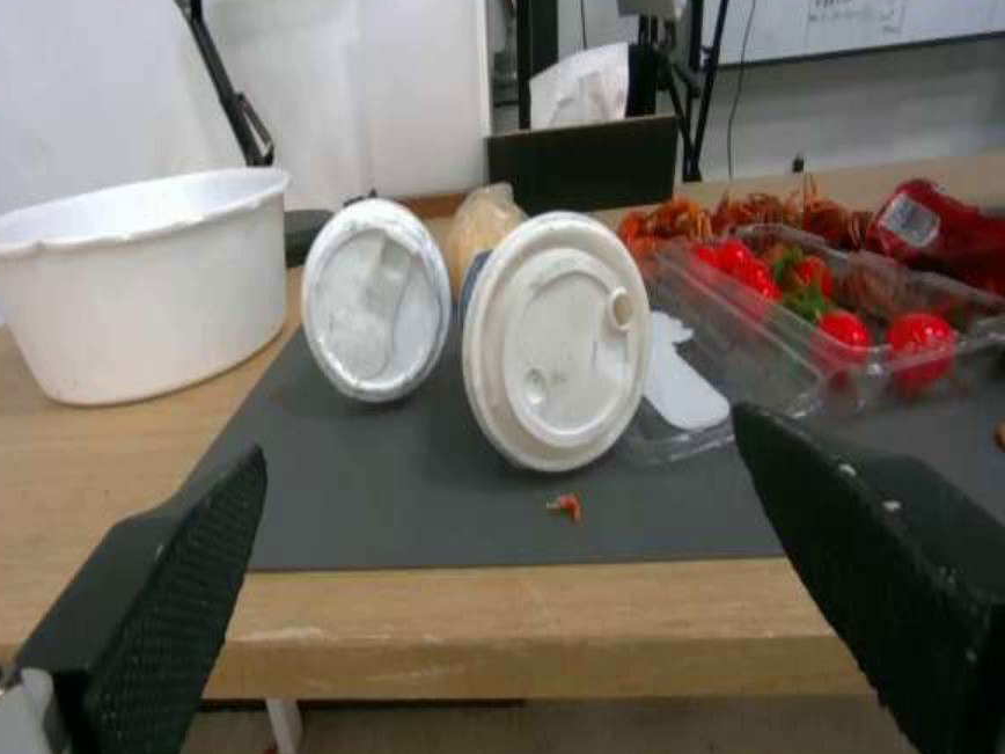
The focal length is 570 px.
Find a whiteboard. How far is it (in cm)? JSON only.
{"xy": [809, 13], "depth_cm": 221.6}
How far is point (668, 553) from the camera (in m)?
0.217
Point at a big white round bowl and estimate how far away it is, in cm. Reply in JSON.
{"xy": [134, 291], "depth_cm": 35.5}
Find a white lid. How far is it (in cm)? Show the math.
Location: (555, 345)
Endpoints: (462, 341), (650, 341)
Size in pixels = 650 - 462 = 188 px
Physical size: about 8.5 cm
Depth = focal length * physical size / size in pixels = 570 * 8.5 / 188 = 25.8 cm
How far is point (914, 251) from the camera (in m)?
0.348
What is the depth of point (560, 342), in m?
0.243
